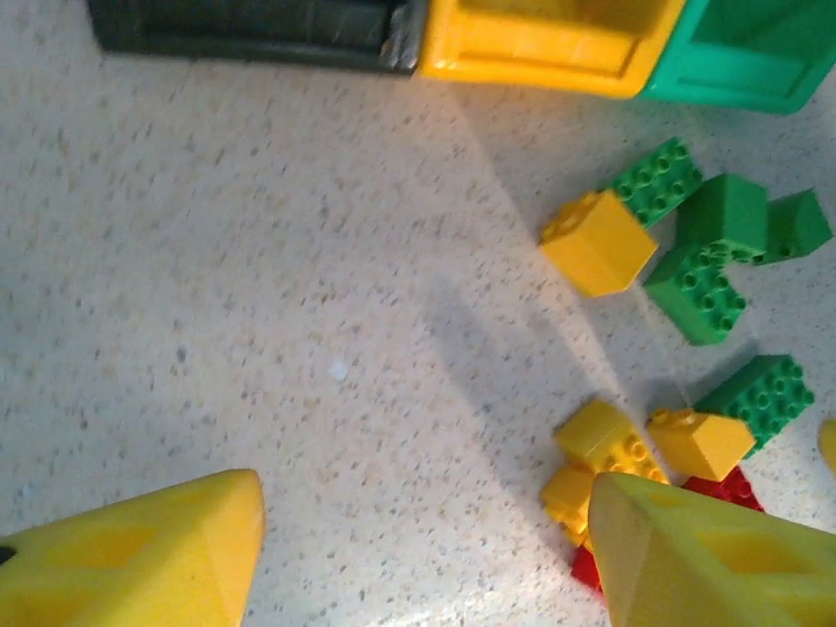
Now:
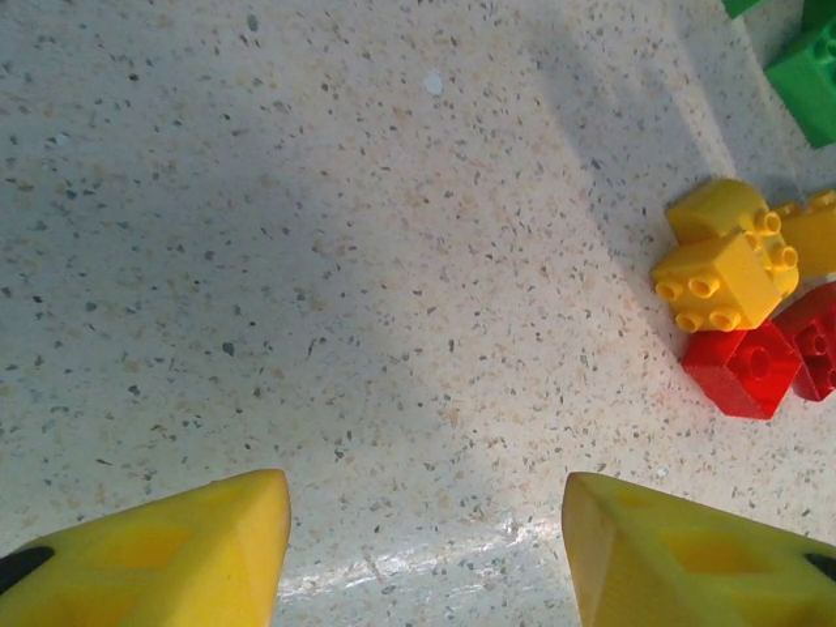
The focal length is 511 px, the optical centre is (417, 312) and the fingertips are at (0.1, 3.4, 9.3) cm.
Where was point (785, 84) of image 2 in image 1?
[660, 297]
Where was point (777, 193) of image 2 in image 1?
[658, 394]
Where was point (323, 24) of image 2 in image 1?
[240, 342]
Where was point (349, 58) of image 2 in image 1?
[263, 366]
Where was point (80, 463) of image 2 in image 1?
out of view
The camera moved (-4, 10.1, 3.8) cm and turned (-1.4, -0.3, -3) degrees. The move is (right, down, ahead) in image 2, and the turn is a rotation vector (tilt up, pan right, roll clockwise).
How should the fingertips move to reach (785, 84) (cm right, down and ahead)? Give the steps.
In image 1: (660, 297)
Lens distortion: small
Without the rotation = (660, 297) rotated by (1.4, 0.3, 3) degrees = (664, 297)
Disparity in y = 297 - 84 = 213 px
Pixels from centre = 297 - 312 = -15 px
Depth = (focal length * move down - pixels from centre * move ahead) / disparity = (511 * 10.1 - (-15) * 3.8) / 213 = (5161.1 - (-57)) / 213 = 5218.1 / 213 = 24.5 cm
Right of the camera ≈ 17.9 cm
Down from the camera ≈ -11.1 cm
Offset = (right, down, depth) - fingertips = (17.9, -11.1, 24.5) - (0.1, 3.4, 9.3) = (17.8, -14.5, 15.2) cm
Between the fingers? no
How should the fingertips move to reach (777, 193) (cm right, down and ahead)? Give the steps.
In image 1: (658, 394)
Lens distortion: small
Without the rotation = (658, 394) rotated by (1.4, 0.3, 3) degrees = (656, 394)
Disparity in y = 394 - 193 = 201 px
Pixels from centre = 394 - 312 = 82 px
Depth = (focal length * move down - pixels from centre * move ahead) / disparity = (511 * 10.1 - 82 * 3.8) / 201 = (5161.1 - 311.6) / 201 = 4849.5 / 201 = 24.1 cm
Right of the camera ≈ 17.2 cm
Down from the camera ≈ -5.7 cm
Offset = (right, down, depth) - fingertips = (17.2, -5.7, 24.1) - (0.1, 3.4, 9.3) = (17.1, -9.1, 14.8) cm
Between the fingers? no
